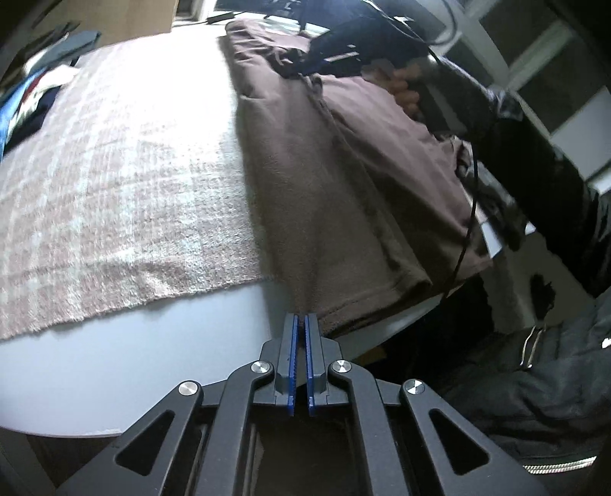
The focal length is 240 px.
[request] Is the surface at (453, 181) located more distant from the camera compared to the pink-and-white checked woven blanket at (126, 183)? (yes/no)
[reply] Yes.
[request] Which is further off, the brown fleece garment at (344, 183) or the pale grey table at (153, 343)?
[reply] The brown fleece garment.
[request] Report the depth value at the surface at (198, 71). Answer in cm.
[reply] Around 22.8 centimeters.
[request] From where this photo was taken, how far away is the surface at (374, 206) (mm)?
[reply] Around 194 millimeters.
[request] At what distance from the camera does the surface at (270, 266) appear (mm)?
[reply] Around 169 millimeters.
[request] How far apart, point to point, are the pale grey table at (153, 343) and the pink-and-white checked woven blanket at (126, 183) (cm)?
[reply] Around 13.1 centimeters.
